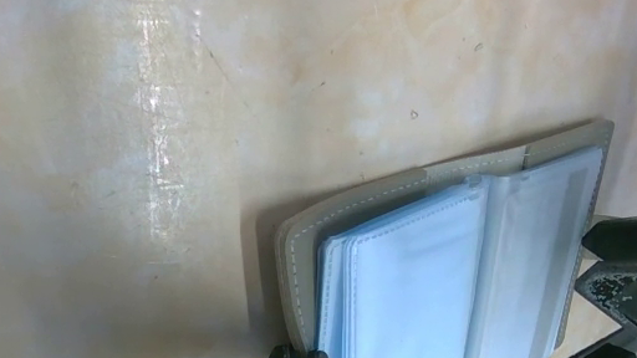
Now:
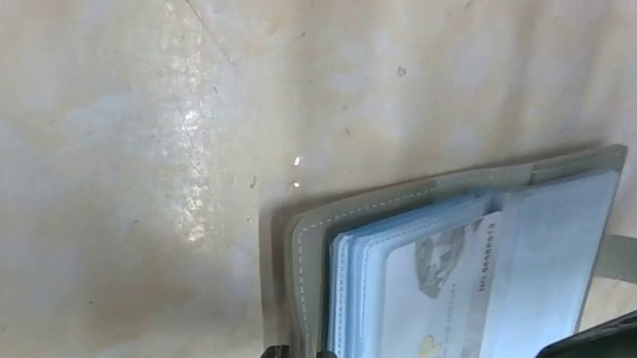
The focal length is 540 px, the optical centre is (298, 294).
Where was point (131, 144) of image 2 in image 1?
[153, 202]
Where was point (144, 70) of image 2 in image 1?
[169, 127]
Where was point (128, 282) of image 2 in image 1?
[147, 338]
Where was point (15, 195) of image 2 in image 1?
[36, 260]
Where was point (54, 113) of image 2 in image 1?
[77, 176]
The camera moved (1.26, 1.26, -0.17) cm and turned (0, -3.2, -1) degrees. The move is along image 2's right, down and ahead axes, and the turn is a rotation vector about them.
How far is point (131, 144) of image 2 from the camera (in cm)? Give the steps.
Match in image 1: (153, 202)
Lens distortion: small
With the camera's turn undone = (153, 202) rotated by (0, 3.2, 1) degrees = (186, 201)
Shift in y = 201 - 144 = 57 px
Pixels from centre = 201 - 294 = -93 px
Depth = (focal length * move down - pixels from centre * move ahead) / shift = (540 * 1.26 - (-93) * (-0.17)) / 57 = (680.4 - 15.81) / 57 = 664.59 / 57 = 11.7 cm
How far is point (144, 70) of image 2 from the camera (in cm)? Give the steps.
Match in image 1: (169, 127)
Lens distortion: small
With the camera's turn undone = (169, 127) rotated by (0, 3.2, 1) degrees = (203, 127)
Shift in x = 203 - 144 = 59 px
Pixels from centre = 203 - 298 = -95 px
Depth = (focal length * move right - pixels from centre * move ahead) / shift = (540 * 1.26 - (-95) * (-0.17)) / 59 = (680.4 - 16.15) / 59 = 664.25 / 59 = 11.3 cm
